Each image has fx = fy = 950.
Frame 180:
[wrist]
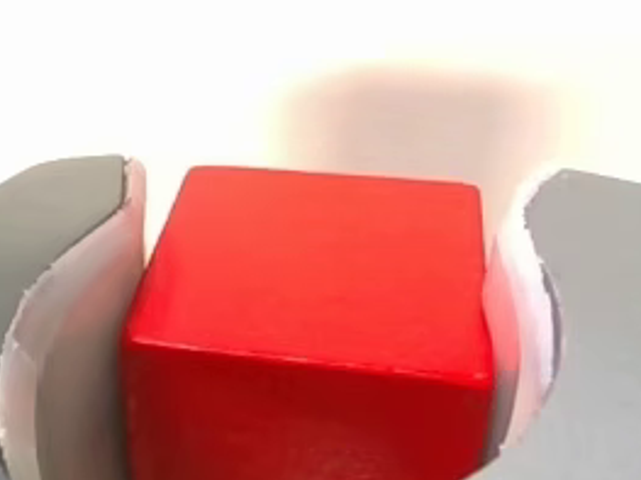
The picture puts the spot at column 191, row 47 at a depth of 22.5 cm.
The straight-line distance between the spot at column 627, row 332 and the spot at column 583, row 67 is 15.5 cm.
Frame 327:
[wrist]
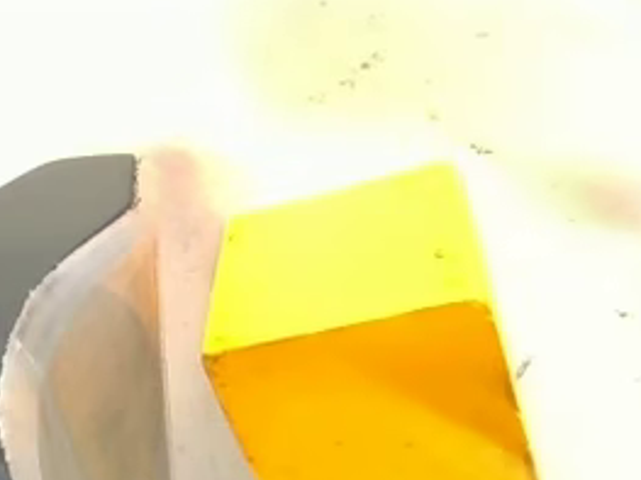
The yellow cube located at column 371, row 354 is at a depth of 13.7 cm.
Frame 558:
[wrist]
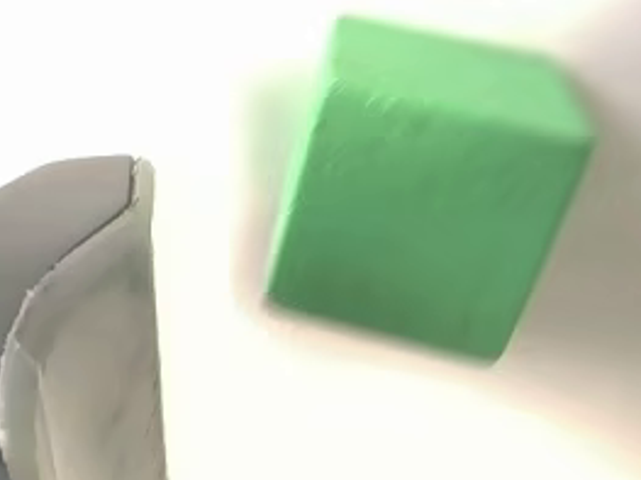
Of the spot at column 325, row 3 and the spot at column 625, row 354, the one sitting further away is the spot at column 625, row 354.
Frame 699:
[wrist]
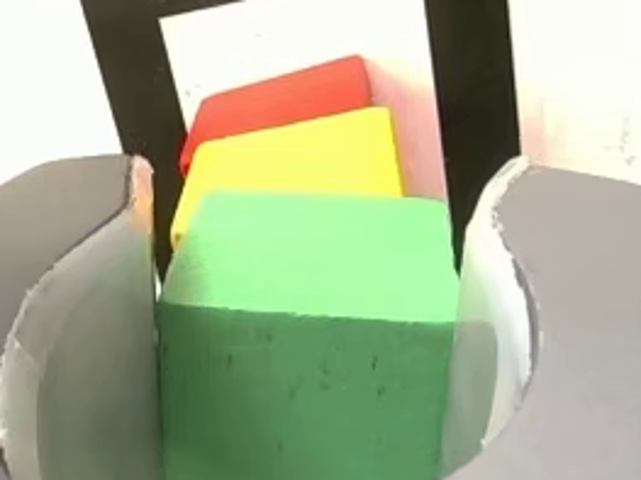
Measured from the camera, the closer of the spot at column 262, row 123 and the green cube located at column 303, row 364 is the green cube located at column 303, row 364.
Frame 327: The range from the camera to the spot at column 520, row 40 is 15.3 cm.
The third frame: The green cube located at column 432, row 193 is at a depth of 14.8 cm.
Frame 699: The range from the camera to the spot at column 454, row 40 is 23.1 cm.
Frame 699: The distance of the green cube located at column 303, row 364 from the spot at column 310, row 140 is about 8.3 cm.
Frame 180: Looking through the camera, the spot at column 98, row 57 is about 22.6 cm away.
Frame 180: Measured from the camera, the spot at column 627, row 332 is 8.0 cm away.
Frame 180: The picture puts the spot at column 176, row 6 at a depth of 22.0 cm.
